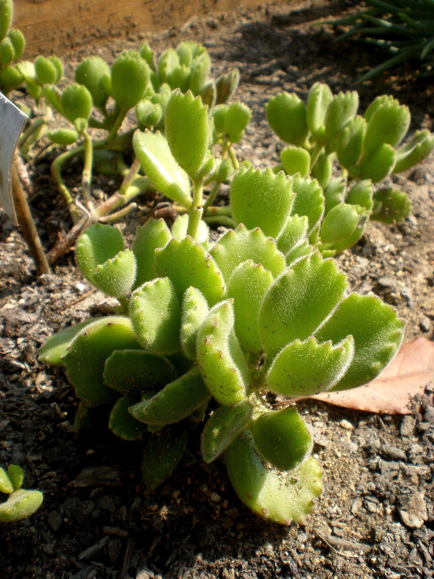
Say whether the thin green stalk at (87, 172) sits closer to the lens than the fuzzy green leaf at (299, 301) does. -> no
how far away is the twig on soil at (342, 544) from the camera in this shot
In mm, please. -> roughly 285 mm
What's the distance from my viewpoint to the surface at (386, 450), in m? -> roughly 0.318 m
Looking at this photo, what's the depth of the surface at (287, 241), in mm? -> roughly 313 mm
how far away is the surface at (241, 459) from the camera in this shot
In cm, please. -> roughly 28.5 cm
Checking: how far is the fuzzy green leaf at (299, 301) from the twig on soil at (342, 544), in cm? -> roughly 10.5 cm
